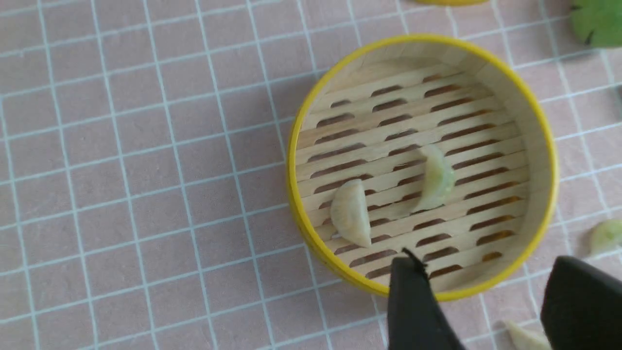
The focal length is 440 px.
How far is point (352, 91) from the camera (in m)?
0.401
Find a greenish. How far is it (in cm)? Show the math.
Pixel: (436, 178)
Endpoints: (431, 208), (439, 149)
Apparent span = √((439 - 431)² + (208 - 149)²) = 60 px
Actual span ≈ 5.2 cm
Depth = focal length × actual span / apparent span = 440 × 5.2 / 60 = 38.1 cm
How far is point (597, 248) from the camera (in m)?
0.425
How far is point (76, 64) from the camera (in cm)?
41.2
